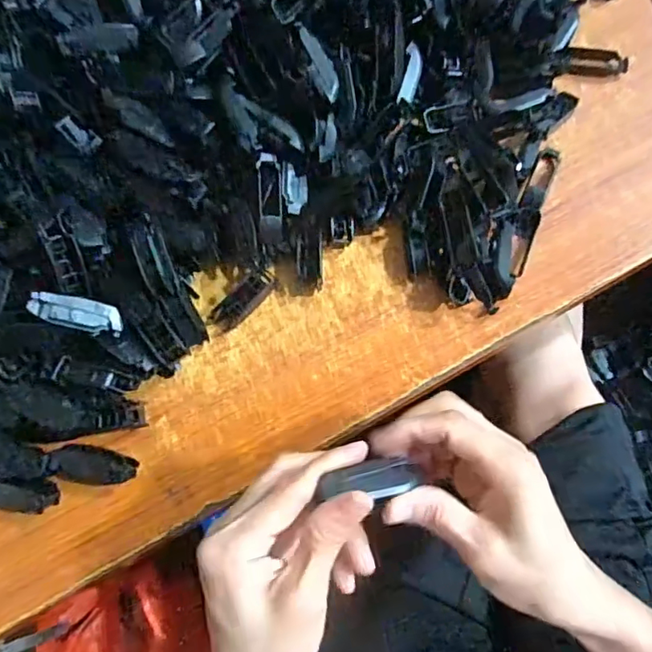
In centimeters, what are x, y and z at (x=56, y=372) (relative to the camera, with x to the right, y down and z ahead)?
(-15.9, 2.8, 34.9)

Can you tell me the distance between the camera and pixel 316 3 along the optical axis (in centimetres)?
35.3

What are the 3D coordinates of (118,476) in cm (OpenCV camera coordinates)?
(-12.5, 9.3, 35.1)

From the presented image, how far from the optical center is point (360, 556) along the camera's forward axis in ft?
0.843

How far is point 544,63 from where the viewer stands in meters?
0.381

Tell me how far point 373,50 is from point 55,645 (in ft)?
2.732

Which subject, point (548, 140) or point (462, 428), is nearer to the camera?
point (462, 428)

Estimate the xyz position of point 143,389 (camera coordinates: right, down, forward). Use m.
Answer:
(-0.115, 0.041, 0.366)

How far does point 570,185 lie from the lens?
370 mm

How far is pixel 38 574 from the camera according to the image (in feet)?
1.133

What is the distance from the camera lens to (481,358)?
0.348 metres

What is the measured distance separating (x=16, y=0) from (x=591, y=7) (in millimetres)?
415

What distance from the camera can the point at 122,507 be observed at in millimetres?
346

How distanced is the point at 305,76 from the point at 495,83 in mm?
140

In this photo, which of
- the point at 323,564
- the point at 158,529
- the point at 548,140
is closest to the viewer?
the point at 323,564

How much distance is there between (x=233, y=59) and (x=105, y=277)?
0.517ft

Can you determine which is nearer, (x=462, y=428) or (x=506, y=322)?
(x=462, y=428)

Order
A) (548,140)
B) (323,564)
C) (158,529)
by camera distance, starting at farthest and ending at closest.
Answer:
(548,140) > (158,529) > (323,564)

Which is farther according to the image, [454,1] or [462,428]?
[454,1]

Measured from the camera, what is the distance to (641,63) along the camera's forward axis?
0.389m

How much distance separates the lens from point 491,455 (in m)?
0.247

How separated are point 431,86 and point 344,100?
63 millimetres

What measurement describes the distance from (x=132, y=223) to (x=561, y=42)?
1.083 ft
